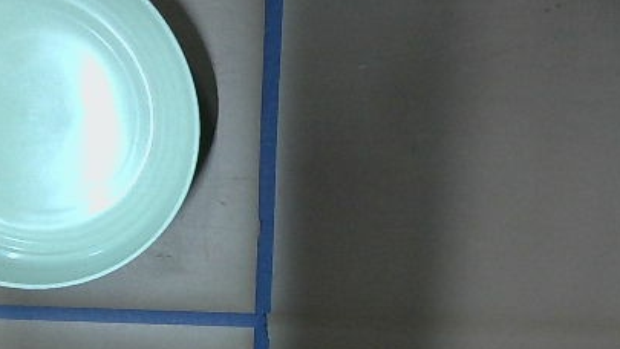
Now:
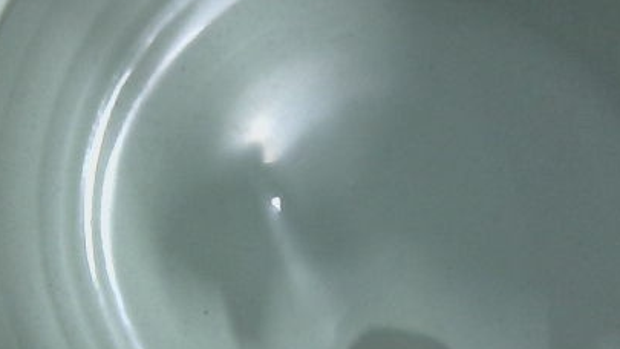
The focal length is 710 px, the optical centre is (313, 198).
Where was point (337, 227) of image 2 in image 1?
[14, 97]
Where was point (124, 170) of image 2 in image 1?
out of view
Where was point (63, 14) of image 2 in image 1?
out of view
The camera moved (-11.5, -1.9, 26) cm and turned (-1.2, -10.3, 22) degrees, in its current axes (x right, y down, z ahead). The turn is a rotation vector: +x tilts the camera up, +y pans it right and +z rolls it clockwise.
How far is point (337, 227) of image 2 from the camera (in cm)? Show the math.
Same point in image 1: (14, 97)
Lens distortion: small
With the camera's turn undone = (14, 97) rotated by (1.2, 10.3, -22) degrees = (135, 178)
Shift in x = 135 − 337 = -202 px
Pixels from centre = 135 − 313 = -178 px
Depth = (focal length × move right − pixels from centre × move ahead) / shift = (710 × (-11.5) − (-178) × 26) / (-202) = (-8165 − (-4628)) / (-202) = -3537 / (-202) = 17.5 cm
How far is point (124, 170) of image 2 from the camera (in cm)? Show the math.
Same point in image 1: out of view, so can't triangulate
Estimated depth ≈ 16.8 cm
